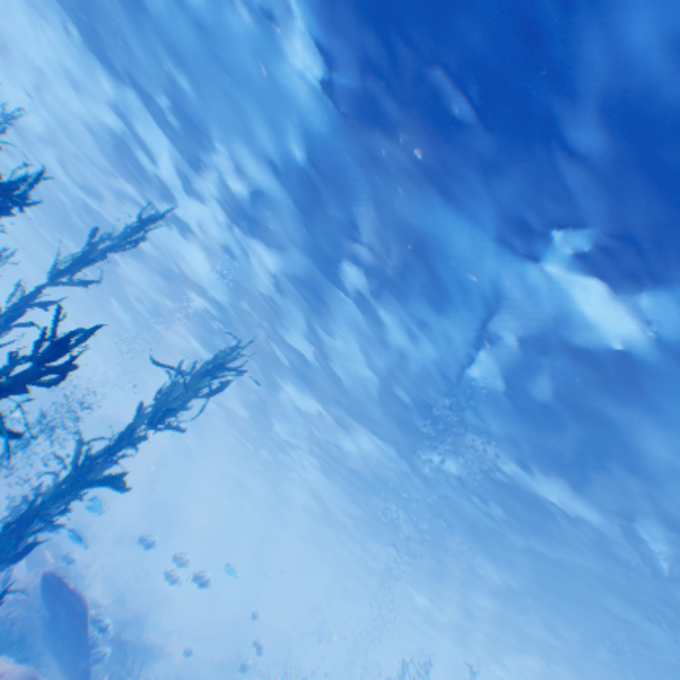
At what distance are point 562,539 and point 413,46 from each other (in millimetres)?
16574

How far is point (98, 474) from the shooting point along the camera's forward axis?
8.51 m

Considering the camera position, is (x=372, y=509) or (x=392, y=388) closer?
(x=392, y=388)

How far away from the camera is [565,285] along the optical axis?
10.3m

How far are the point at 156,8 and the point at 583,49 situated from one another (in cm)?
999

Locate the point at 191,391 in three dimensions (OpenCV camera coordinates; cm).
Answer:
(-276, 93, 939)

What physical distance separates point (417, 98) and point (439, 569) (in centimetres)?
2671

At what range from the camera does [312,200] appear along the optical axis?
1336 cm

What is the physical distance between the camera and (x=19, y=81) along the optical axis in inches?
745

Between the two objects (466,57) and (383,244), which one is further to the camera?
(383,244)

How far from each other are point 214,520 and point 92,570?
30.5 metres

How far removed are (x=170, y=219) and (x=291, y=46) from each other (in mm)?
10615

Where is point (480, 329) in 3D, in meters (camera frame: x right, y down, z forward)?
(3.61, -0.28, 12.87)

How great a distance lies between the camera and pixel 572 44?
287 inches

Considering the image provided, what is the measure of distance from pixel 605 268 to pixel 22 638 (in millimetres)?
15970

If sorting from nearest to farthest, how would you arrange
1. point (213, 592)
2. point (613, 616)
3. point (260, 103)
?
point (260, 103) < point (613, 616) < point (213, 592)

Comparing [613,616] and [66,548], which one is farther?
[66,548]

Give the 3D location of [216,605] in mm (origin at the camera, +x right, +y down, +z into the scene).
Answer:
(-12401, 26525, 51628)

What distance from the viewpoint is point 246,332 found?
73.7ft

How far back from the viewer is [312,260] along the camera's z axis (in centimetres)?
1533

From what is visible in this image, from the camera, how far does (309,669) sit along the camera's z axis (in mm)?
54524

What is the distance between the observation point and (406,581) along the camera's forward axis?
35787 millimetres

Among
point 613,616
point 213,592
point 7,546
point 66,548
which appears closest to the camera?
point 7,546
